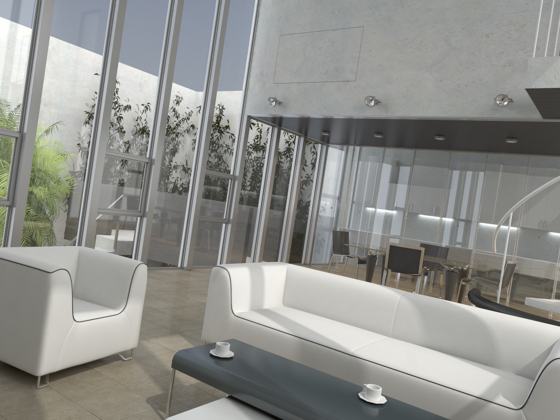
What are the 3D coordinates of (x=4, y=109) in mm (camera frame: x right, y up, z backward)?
(-3010, 1095, -5290)

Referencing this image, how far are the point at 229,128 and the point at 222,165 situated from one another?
65 centimetres

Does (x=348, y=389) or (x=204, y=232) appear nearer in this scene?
(x=348, y=389)

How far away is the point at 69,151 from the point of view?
5960 mm

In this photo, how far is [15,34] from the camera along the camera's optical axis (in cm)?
529

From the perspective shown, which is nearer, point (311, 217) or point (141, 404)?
point (141, 404)

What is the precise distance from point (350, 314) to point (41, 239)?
13.0 ft

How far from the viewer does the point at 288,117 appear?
26.6ft

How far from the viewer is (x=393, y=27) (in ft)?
22.6

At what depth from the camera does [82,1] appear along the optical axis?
5.85 metres

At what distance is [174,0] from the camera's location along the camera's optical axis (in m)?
6.90

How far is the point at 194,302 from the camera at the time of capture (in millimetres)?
5502

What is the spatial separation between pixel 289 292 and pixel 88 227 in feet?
10.6

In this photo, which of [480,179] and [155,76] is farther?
[480,179]

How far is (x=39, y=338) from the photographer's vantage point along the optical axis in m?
2.75

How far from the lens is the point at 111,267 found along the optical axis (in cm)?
341

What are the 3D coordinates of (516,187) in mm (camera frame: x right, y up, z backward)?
(4078, 391, -8362)

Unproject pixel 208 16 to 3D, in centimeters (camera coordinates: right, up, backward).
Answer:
(-111, 300, -751)

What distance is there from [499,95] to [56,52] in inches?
207

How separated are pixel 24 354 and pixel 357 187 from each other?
26.3ft

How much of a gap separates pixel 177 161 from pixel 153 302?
2768 millimetres

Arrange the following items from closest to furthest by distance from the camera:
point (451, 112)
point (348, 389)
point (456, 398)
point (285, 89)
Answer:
1. point (348, 389)
2. point (456, 398)
3. point (451, 112)
4. point (285, 89)

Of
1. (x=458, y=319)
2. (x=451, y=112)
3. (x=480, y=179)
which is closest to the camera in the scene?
(x=458, y=319)
